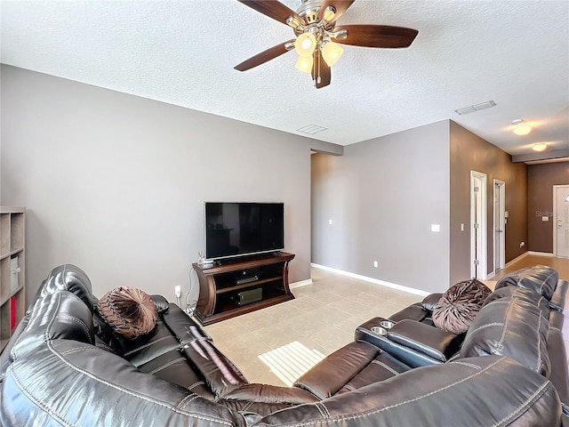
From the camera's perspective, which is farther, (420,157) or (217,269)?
(420,157)

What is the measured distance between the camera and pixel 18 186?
2.32 meters

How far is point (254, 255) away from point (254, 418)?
3159mm

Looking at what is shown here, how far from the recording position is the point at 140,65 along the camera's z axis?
7.46 feet

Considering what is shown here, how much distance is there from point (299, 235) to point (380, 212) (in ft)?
5.32

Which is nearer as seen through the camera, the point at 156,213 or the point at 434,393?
the point at 434,393

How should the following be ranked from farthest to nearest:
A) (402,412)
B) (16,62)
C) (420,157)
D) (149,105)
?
1. (420,157)
2. (149,105)
3. (16,62)
4. (402,412)

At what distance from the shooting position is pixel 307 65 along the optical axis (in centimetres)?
171

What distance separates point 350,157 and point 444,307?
155 inches

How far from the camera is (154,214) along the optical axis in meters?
3.02

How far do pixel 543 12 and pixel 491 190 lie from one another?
14.2 ft

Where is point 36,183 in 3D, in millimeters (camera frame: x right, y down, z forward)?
(-2438, -293, 2398)

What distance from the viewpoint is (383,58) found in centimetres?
217

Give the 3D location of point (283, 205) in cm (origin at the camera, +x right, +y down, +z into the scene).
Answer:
(-2, -14, 392)

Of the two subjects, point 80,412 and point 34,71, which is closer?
point 80,412

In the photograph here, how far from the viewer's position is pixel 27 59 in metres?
2.17

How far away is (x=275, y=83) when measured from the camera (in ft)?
8.51

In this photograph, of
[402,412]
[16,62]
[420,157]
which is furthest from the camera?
[420,157]

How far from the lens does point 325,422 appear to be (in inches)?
17.1

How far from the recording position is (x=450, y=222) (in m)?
3.71

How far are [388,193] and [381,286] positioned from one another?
1.71 meters

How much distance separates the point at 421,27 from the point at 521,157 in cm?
644

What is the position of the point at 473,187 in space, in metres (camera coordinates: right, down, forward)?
(3.41, -0.47, 4.39)
